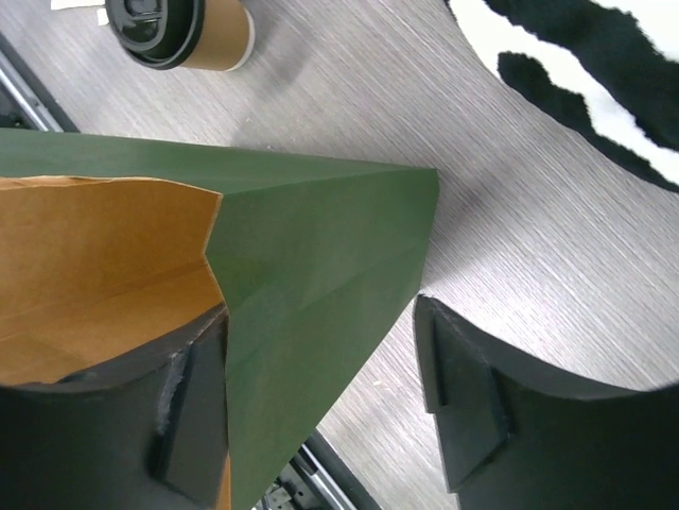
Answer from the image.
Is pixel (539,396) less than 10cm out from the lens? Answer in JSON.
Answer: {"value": true}
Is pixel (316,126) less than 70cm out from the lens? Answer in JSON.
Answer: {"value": true}
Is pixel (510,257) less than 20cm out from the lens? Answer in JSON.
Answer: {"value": false}
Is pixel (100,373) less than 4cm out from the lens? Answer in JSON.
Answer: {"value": false}
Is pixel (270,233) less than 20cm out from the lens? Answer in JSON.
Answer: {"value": true}
